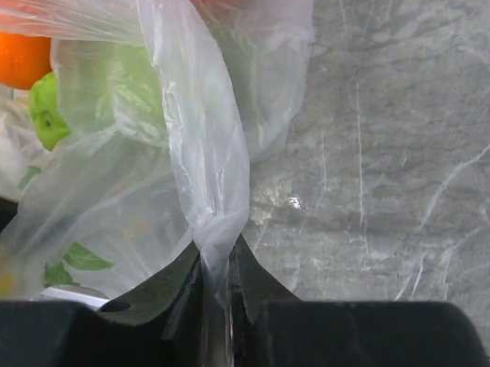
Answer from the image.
Ignoring left-right and up-down, how far ahead of the fingers along the tool axis is the plastic bag located at (197, 142)? Tell me briefly.
1.1 in forward.
